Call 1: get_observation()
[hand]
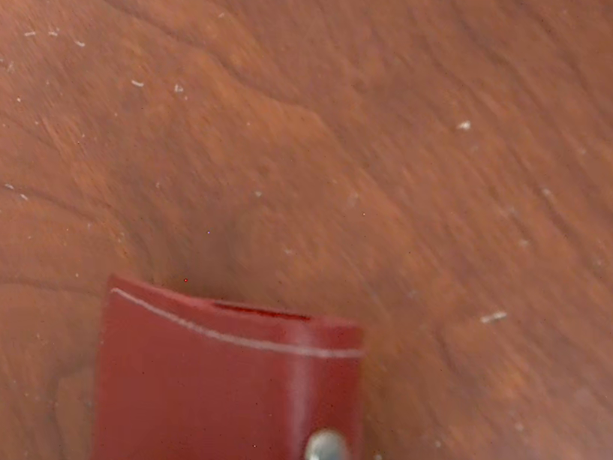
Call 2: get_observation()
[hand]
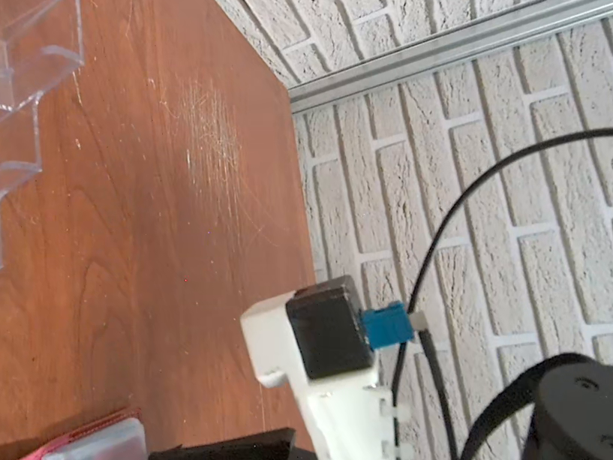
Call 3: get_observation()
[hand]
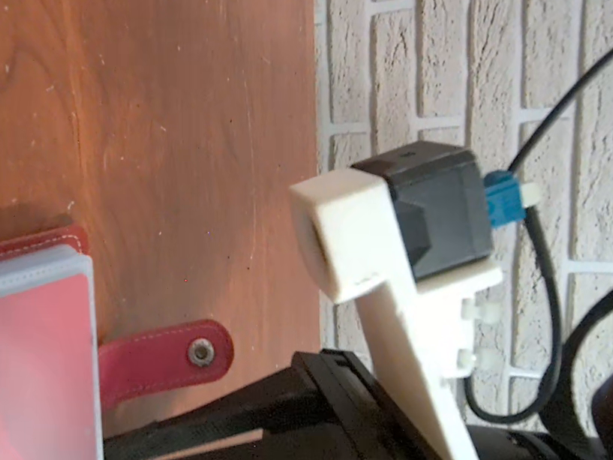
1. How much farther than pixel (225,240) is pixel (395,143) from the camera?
33.1 centimeters.
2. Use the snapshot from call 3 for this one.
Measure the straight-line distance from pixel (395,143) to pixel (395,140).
0.3 centimeters.
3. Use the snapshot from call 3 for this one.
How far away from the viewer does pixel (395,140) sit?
62.4 centimeters.
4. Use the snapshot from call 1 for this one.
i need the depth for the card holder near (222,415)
7.7 centimeters.
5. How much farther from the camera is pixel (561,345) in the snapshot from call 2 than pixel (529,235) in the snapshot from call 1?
57.1 centimeters.
